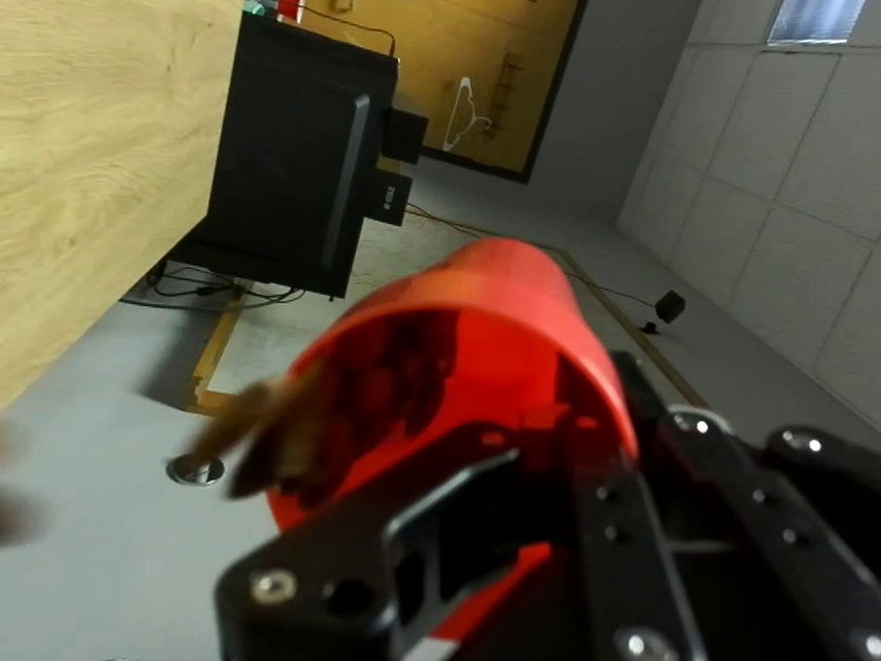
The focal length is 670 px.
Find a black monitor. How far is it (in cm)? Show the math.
Location: (293, 155)
Edge pixels: (261, 281), (335, 40)
Size in the image = √((335 − 261)² + (281 − 40)²) = 252 px
Physical size ≈ 34.2 cm
Distance = focal length × physical size / size in the image = 670 × 34.2 / 252 = 90.9 cm
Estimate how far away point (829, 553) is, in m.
0.09
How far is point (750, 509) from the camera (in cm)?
9.4
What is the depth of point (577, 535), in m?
0.09
